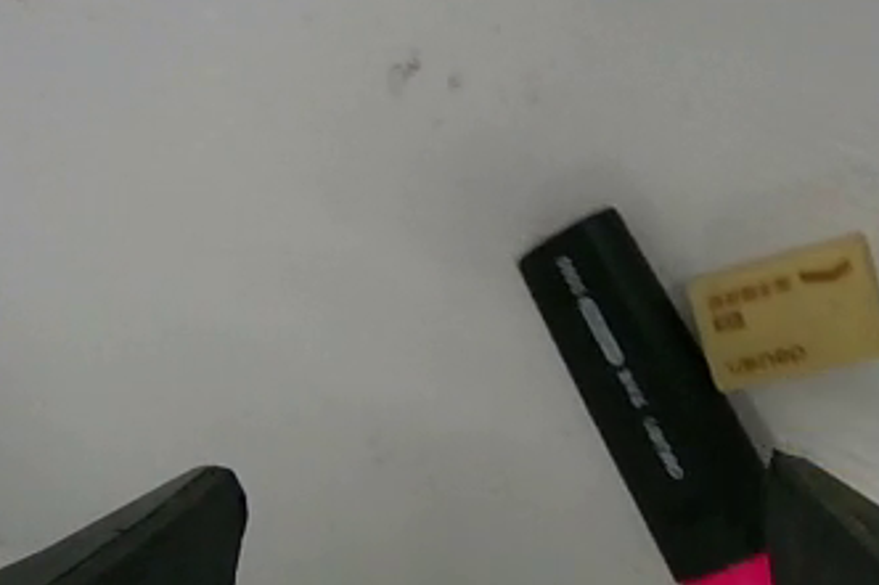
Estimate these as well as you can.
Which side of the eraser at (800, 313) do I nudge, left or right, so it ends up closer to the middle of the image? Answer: right
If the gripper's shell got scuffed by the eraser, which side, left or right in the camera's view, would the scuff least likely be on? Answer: left
